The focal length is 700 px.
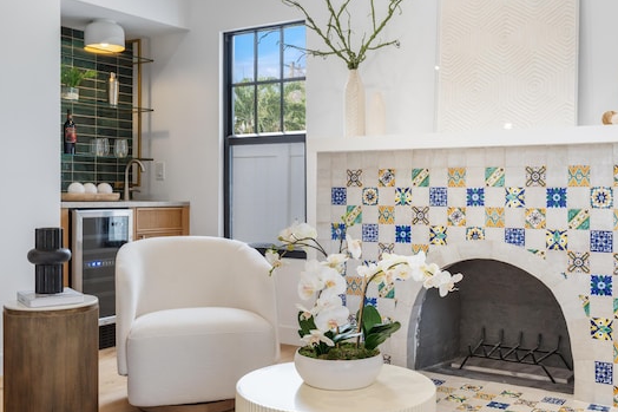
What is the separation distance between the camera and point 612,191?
326cm

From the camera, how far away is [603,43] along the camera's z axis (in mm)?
3503

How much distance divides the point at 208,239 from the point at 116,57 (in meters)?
2.22

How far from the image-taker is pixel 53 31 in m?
4.21

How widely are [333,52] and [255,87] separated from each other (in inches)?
29.9

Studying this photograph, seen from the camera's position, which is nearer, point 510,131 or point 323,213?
point 510,131

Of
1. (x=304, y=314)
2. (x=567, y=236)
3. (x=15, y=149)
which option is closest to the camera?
(x=304, y=314)

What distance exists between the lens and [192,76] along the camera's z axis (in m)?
5.10

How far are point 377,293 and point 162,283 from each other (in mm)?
1199

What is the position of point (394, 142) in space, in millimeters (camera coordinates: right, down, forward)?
(462, -344, 3792)

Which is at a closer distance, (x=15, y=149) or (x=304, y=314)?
(x=304, y=314)

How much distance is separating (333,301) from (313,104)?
2649mm

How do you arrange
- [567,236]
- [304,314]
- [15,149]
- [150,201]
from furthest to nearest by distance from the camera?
[150,201] → [15,149] → [567,236] → [304,314]

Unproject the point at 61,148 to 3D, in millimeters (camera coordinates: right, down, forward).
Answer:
(-1684, -393, 4853)

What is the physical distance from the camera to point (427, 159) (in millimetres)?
3783

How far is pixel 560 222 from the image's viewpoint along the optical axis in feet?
11.1

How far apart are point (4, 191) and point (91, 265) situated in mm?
732

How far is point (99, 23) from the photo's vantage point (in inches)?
187

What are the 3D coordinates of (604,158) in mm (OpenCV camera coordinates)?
(1391, -222, 3276)

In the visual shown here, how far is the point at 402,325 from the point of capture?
3.83 m

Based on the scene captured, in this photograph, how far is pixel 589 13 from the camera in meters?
3.54

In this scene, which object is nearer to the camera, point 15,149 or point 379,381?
point 379,381

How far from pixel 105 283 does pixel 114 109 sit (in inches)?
55.8
